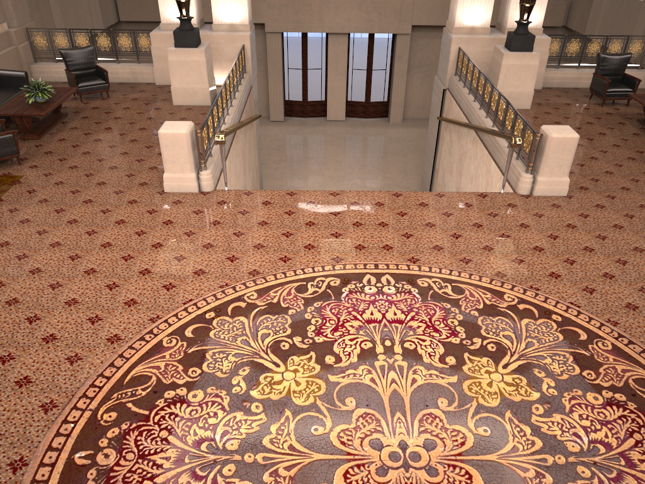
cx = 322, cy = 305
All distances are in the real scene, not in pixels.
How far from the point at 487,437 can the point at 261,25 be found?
1668 centimetres

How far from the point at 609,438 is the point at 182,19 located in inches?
367

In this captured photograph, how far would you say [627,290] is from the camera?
560cm

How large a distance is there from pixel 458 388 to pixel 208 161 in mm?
4783

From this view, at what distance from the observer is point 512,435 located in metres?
4.10

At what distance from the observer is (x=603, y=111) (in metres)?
10.3

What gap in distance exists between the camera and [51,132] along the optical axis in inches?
357

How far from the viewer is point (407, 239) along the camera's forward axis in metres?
6.38

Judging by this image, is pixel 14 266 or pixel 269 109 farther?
pixel 269 109

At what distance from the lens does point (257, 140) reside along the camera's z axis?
1240 cm

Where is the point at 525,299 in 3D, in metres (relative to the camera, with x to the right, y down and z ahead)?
(2.00, -0.07, 5.48)

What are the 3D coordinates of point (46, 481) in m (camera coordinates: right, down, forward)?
(-1.86, 1.18, 3.74)

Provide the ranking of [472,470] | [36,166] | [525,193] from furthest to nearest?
1. [36,166]
2. [525,193]
3. [472,470]

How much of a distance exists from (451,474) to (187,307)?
113 inches

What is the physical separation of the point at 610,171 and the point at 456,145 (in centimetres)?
314

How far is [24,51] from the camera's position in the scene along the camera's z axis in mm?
11068

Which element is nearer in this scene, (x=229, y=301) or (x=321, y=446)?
(x=321, y=446)

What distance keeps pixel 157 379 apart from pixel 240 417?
0.83m

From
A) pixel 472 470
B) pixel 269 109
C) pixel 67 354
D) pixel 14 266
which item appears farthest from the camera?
pixel 269 109

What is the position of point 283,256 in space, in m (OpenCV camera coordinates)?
(-0.43, -0.53, 6.05)

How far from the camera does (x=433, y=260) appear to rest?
6.02m

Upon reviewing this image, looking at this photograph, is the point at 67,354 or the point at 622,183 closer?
the point at 67,354

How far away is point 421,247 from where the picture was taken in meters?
6.24
